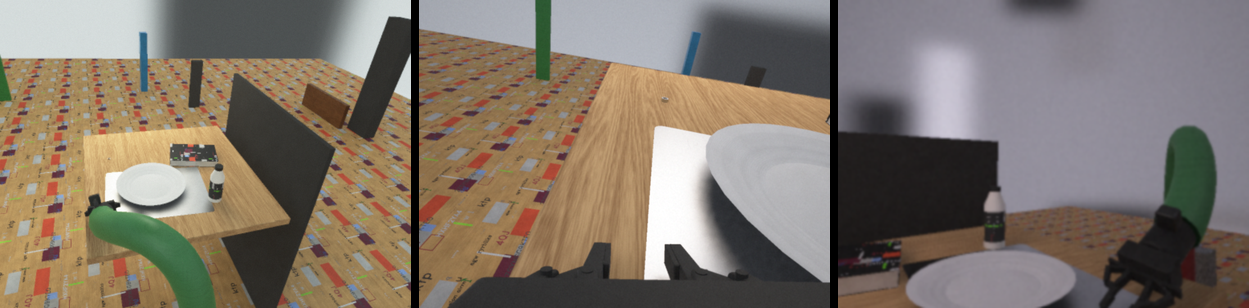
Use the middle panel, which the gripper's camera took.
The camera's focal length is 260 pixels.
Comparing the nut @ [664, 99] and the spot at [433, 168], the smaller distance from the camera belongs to the nut @ [664, 99].
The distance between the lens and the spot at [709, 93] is 0.482 metres.
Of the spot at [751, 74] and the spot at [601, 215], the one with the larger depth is the spot at [751, 74].
